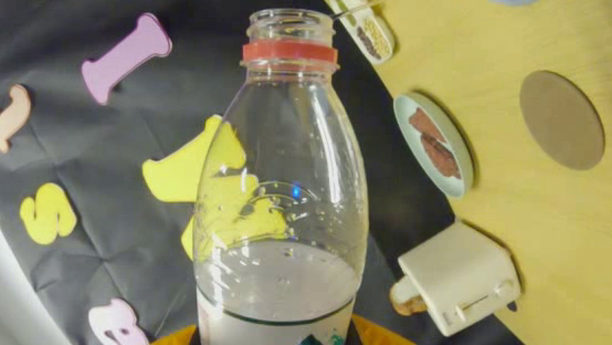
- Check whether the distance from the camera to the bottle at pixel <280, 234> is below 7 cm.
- no
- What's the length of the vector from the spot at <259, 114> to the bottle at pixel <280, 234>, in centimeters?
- Around 3.8 cm.
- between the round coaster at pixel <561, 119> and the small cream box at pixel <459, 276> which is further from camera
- The small cream box is the farther one.
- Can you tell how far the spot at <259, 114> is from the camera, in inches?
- The depth is 3.8 in.
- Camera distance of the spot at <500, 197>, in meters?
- The spot at <500, 197> sits about 0.454 m away.
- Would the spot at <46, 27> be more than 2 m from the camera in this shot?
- no
